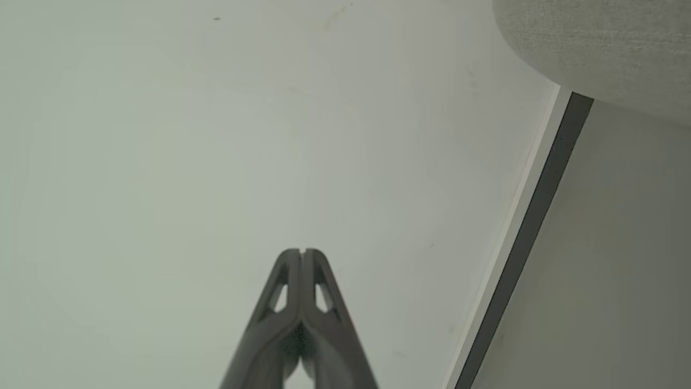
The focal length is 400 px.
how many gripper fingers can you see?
two
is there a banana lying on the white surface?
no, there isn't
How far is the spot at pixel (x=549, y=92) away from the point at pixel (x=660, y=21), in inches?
19
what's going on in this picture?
a closed grey gripper points at a mostly bare, pale surface with a dark strip along its edge and a rounded, light grey object in the top right corner.
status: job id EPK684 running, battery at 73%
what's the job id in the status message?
the job id is EPK684.
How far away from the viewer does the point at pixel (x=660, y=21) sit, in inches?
8
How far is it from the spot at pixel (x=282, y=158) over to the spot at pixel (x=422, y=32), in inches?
11
